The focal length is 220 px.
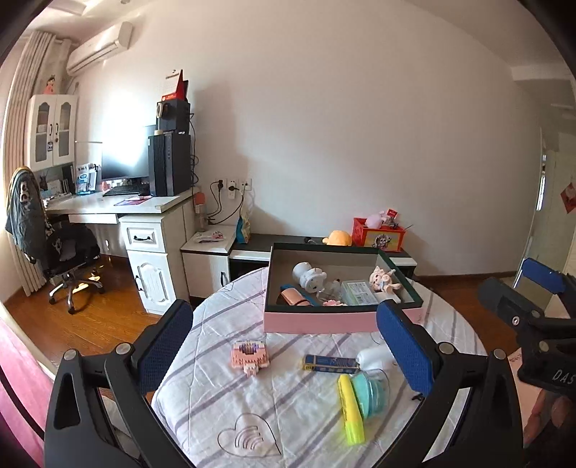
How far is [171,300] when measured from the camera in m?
1.178

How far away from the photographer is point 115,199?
113.2cm

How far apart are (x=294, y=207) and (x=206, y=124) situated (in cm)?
85.8

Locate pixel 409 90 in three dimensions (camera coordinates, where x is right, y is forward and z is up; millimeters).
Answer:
(965, 1202, 1115)

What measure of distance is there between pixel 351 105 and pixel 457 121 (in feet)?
3.323

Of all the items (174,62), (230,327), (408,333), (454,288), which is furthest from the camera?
(454,288)

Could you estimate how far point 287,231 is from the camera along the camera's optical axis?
5.197ft

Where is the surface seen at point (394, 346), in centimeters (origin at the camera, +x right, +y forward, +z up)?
(5.1, 8.3, -5.0)

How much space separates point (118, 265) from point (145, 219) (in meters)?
1.215

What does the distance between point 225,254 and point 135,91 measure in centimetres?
153.1

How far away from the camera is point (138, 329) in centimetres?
108.6

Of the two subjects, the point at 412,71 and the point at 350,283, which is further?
the point at 412,71

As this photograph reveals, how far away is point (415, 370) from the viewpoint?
6.3 centimetres

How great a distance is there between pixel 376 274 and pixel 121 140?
1754mm

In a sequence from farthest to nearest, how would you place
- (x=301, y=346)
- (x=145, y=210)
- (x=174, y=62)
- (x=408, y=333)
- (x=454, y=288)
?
(x=454, y=288) > (x=174, y=62) > (x=145, y=210) > (x=301, y=346) > (x=408, y=333)

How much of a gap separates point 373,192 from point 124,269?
2.214 meters

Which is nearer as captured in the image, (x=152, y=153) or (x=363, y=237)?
(x=152, y=153)

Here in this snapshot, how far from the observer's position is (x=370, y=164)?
141.6 centimetres

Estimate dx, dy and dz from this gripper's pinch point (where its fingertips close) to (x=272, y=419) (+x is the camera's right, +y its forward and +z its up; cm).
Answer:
(-1.2, 6.3, -17.8)

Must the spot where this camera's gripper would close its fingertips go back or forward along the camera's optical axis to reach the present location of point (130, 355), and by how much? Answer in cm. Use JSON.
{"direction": "back", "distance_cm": 7.2}

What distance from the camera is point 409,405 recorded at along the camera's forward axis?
19.4 centimetres

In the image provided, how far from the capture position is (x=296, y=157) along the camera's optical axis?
4.623 ft

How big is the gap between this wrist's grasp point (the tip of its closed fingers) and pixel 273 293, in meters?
0.281

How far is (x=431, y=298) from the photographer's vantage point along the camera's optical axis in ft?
1.366

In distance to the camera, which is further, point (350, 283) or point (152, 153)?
point (152, 153)

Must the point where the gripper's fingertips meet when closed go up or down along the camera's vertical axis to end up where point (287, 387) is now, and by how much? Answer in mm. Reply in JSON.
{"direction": "down", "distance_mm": 161}

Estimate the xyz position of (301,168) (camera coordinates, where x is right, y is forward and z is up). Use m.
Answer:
(0.127, 1.434, 0.457)
